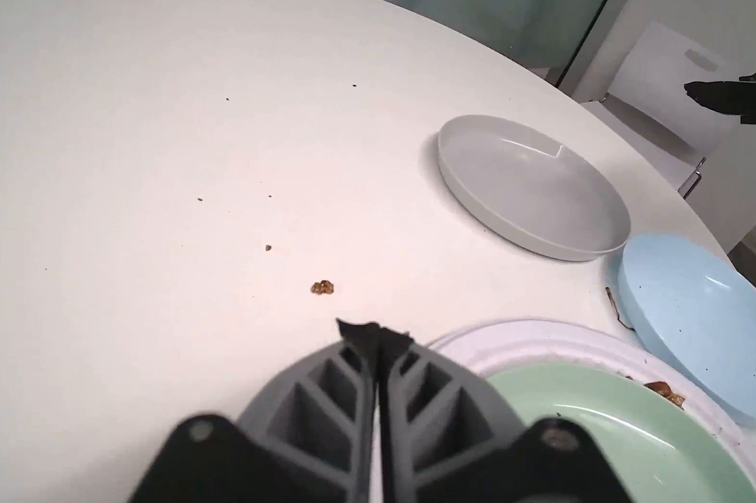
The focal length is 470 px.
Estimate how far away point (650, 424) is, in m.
0.24
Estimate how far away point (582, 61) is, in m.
1.86
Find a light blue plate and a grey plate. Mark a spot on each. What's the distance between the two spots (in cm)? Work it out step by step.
Light blue plate: pixel (693, 311), depth: about 35.8 cm
Grey plate: pixel (523, 182), depth: about 42.9 cm
Offset in the image plane: about 16.5 cm
Depth offset = 42.9 - 35.8 = 7.1 cm
Total distance = sqrt(offset in the image plane^2 + depth offset^2) = sqrt(16.5^2 + 7.1^2) = 18.0 cm
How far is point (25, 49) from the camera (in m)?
0.34
